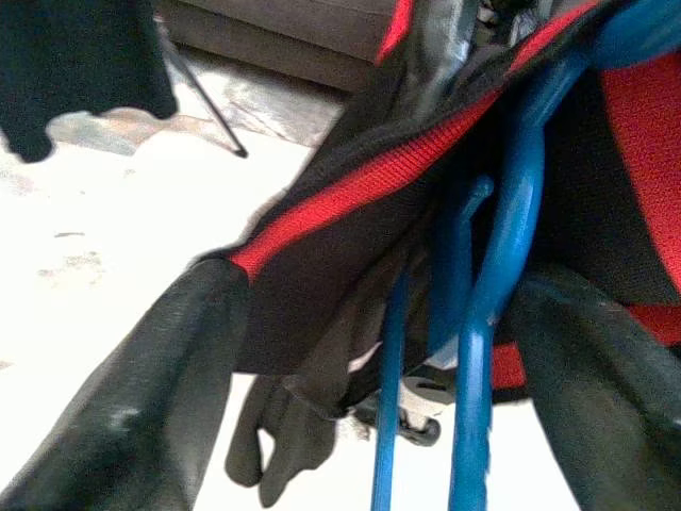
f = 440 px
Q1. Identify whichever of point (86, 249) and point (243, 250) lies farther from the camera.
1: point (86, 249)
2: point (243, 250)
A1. 1: point (86, 249)

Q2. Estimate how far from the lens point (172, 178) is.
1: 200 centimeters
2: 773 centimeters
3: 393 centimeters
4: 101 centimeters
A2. 4: 101 centimeters

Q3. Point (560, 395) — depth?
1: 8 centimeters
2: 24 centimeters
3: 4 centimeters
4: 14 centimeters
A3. 1: 8 centimeters

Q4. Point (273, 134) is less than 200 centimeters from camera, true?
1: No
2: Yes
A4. 2: Yes

